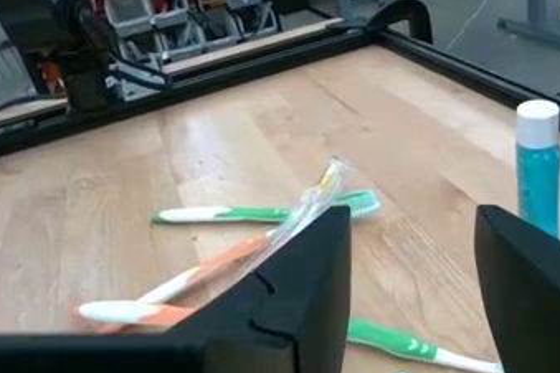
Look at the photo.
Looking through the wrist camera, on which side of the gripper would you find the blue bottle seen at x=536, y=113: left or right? right
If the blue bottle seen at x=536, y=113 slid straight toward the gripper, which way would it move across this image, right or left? left
